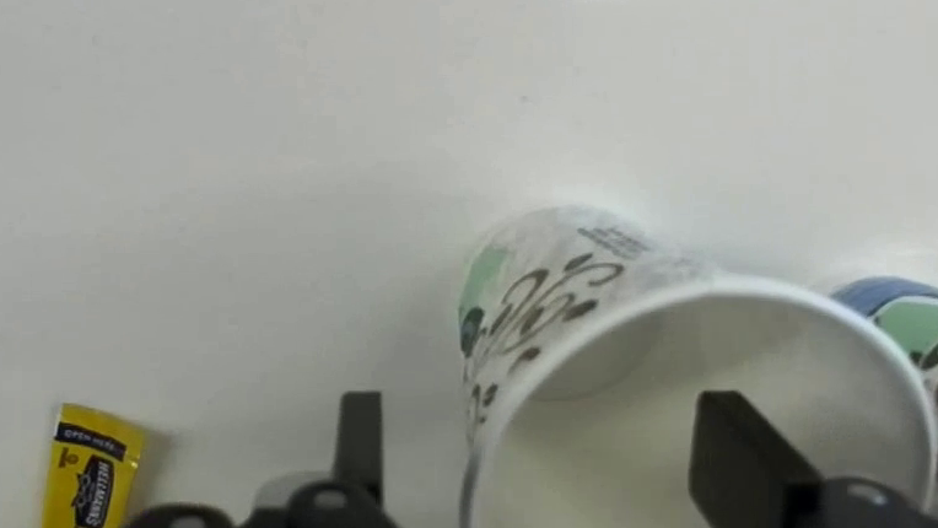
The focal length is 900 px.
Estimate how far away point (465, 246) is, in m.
0.26
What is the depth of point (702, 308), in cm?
24.6
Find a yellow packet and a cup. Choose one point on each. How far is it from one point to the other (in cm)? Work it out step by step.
Yellow packet: at (95, 454), depth ≈ 27.4 cm
Cup: at (613, 326), depth ≈ 15.0 cm
Offset in the image plane ≈ 13.2 cm
Depth offset = 27.4 − 15.0 = 12.4 cm
Straight-line distance = √(offset in the image plane² + depth offset²) = √(13.2² + 12.4²) = 18.1 cm
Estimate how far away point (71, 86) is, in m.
0.24
